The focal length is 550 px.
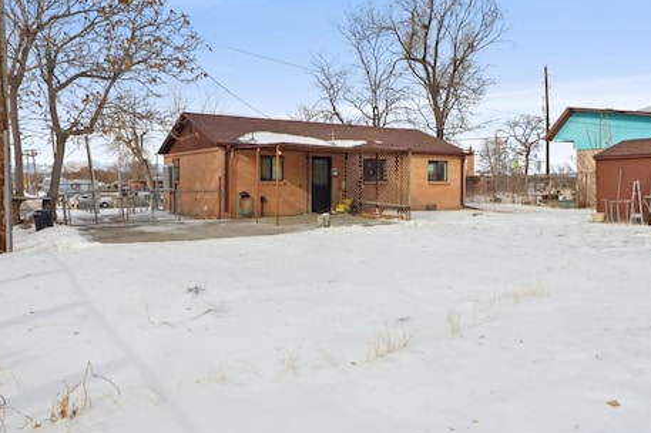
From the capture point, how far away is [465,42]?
33.3 m

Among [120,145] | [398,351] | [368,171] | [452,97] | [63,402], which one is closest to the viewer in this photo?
[63,402]

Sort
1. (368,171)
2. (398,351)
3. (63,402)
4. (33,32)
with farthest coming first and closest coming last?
(368,171) → (33,32) → (398,351) → (63,402)

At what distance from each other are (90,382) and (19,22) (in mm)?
15963

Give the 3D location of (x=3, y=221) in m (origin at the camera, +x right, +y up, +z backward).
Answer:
(-6.68, -0.08, -12.10)

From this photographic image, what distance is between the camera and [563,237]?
12.7 m

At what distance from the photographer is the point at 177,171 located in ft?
72.2

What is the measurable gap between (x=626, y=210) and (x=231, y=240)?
39.7ft

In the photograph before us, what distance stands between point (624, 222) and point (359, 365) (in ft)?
47.6

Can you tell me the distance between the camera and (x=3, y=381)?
481 centimetres

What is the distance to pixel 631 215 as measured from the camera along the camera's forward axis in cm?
1574

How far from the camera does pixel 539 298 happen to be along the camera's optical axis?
21.5ft

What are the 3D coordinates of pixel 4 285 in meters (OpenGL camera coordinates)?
(-4.65, -0.99, -8.53)

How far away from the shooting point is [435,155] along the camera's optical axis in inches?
893

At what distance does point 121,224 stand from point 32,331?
11348 millimetres

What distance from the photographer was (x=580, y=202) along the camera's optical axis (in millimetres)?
25214

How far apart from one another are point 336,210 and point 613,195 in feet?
30.5

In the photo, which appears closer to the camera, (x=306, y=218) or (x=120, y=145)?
(x=306, y=218)

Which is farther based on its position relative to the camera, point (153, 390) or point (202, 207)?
point (202, 207)

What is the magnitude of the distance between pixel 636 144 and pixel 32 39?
18663mm

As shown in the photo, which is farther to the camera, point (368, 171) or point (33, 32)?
point (368, 171)

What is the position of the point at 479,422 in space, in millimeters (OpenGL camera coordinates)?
(968, -1290, -3435)

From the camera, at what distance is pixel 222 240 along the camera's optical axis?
12.9 m
